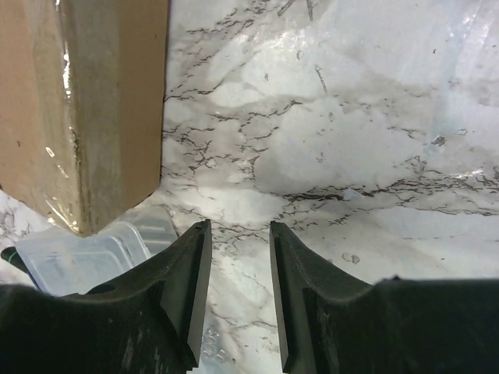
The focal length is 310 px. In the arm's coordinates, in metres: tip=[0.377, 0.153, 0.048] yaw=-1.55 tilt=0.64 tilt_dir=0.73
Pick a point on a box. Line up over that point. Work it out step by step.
Box: pixel (82, 87)
Going straight down, the gripper lands at: (266, 203)
Error right in the picture ≈ -0.055 m
Error up in the picture ≈ 0.067 m
Picture right, in the arm's axes = (cos(yaw), sin(yaw)) = (cos(-1.55), sin(-1.55)) = (0.021, -1.000)
Picture up, in the arm's axes = (-sin(yaw), cos(yaw)) = (1.000, 0.021)
Move = error right · picture right + error up · picture up = -0.055 · (0.021, -1.000) + 0.067 · (1.000, 0.021) = (0.066, 0.056) m
New position = tip + move = (0.377, 0.153) + (0.066, 0.056) = (0.443, 0.209) m
Length of the move = √(0.066² + 0.056²) = 0.087 m
Lined up before moving (within 0.02 m)? 0.087 ≥ 0.02, so no
